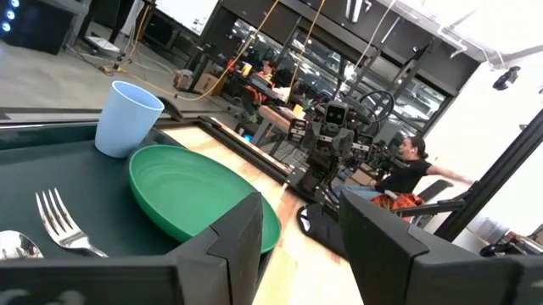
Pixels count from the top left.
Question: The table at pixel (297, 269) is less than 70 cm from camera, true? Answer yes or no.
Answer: yes

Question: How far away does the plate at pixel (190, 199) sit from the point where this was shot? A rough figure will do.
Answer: approx. 43 cm

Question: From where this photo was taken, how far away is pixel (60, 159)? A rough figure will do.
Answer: approx. 37 cm

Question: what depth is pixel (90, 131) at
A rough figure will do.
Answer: approx. 43 cm

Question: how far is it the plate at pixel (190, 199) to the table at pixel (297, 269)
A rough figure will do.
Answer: approx. 20 cm

